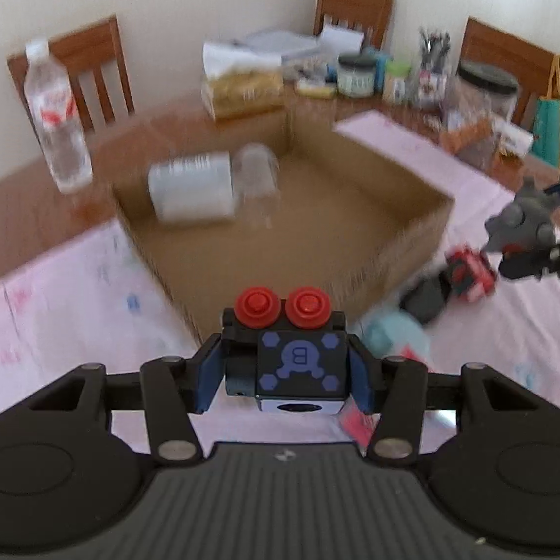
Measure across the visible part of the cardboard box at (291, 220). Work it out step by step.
Real size: about 25.5 cm
Edge pixels: (165, 290), (396, 163)
Apparent size = sqrt((396 - 165)^2 + (290 - 163)^2) = 264 px
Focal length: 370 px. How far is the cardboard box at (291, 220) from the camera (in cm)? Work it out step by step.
Depth = focal length * real size / apparent size = 370 * 25.5 / 264 = 35.7 cm
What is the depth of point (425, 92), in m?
0.583
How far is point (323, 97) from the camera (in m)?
0.640
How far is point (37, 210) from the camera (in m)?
0.435
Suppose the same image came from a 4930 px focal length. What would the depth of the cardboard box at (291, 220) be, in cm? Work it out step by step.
Depth = focal length * real size / apparent size = 4930 * 25.5 / 264 = 476.2 cm
